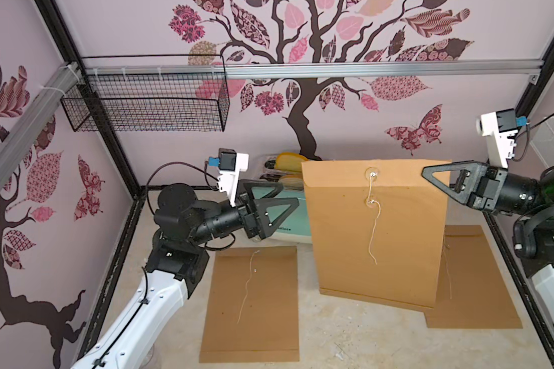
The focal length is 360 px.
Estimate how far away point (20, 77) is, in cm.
74.8
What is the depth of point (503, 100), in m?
1.046
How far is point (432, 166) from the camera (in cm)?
55.5
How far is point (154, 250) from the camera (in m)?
0.595
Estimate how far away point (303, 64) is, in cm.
94.0
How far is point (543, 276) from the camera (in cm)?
49.0
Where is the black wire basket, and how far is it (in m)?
(190, 91), 0.951 m
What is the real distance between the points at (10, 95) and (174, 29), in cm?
38.3
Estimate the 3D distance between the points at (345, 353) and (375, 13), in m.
0.817
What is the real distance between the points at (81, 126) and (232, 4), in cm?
46.2
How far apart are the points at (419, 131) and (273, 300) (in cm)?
67.7
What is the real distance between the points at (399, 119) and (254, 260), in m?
0.597
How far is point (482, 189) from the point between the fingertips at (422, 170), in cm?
9.2
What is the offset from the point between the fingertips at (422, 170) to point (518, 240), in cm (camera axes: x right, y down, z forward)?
12.5, 10.7, -4.1
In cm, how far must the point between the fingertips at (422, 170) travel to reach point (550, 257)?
20.7
